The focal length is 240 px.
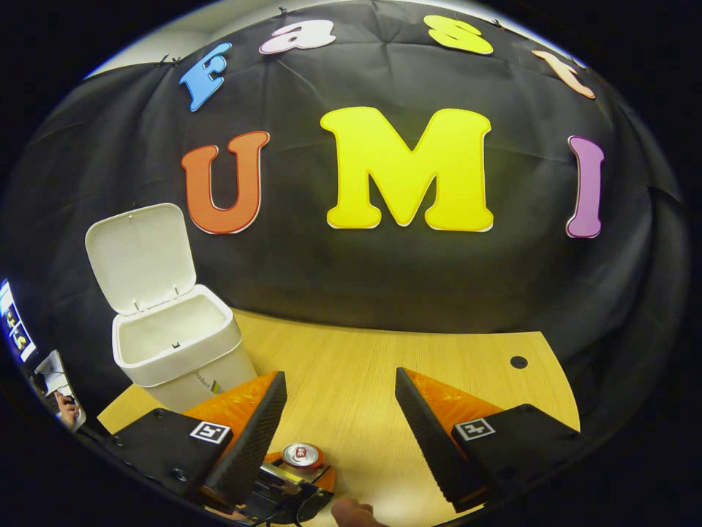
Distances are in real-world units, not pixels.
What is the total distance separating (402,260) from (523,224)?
30.6 centimetres

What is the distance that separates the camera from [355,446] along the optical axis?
30.5cm

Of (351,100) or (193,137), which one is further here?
(193,137)

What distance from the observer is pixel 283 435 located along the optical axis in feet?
1.07

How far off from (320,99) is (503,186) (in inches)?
18.09

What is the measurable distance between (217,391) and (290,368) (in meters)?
0.27

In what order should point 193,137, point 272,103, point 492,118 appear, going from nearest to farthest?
1. point 492,118
2. point 272,103
3. point 193,137

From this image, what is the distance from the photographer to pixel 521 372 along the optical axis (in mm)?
422

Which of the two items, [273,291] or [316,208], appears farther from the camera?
[273,291]

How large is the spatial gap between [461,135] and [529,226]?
271 mm

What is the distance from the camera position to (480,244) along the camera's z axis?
46.2cm

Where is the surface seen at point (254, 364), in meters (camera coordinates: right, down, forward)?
(-0.256, 0.303, 0.532)

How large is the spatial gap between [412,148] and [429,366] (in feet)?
1.86

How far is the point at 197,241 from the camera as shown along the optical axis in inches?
24.71

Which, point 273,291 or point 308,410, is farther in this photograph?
point 273,291

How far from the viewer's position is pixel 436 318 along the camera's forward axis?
579mm

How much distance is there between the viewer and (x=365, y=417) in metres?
0.38

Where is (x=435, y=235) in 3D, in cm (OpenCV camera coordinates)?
(18.2, -6.9, 47.8)

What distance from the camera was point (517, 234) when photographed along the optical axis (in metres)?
0.43

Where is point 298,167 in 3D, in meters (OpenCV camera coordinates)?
(-0.117, -0.249, 0.487)

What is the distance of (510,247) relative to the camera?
44.6 centimetres

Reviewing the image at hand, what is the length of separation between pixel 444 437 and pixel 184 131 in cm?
91.2

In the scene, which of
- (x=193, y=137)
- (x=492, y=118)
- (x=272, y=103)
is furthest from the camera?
(x=193, y=137)
